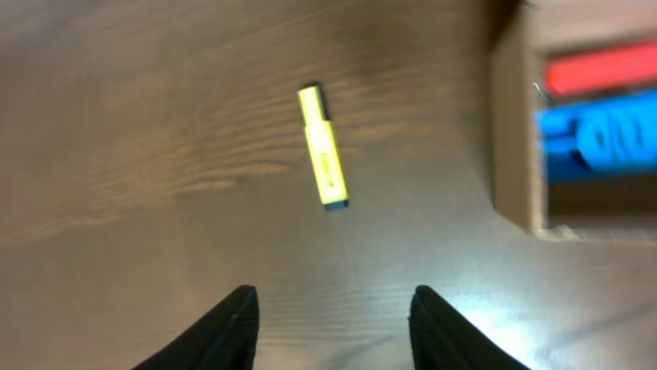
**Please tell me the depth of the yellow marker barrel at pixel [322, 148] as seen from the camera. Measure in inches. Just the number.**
12.2

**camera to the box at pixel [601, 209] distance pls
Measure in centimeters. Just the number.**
27.0

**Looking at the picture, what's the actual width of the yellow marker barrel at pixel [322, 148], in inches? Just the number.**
1.0

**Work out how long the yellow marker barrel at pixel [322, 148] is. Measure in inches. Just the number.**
4.6

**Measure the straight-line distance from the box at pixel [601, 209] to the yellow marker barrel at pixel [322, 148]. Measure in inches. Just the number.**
9.4

